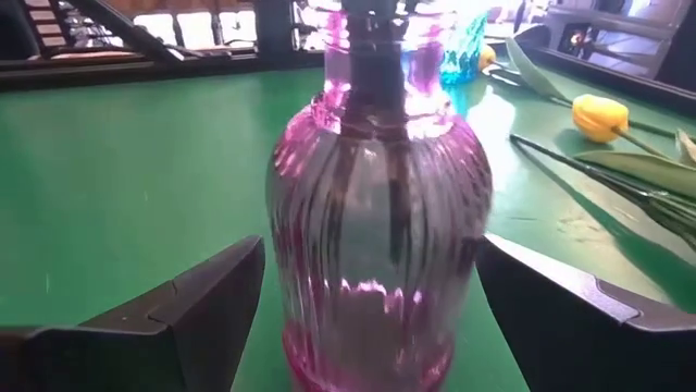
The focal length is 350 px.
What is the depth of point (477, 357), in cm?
14.3
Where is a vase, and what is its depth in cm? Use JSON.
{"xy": [374, 218], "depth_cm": 8.4}
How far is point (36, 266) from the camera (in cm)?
18.3
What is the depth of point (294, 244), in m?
0.09
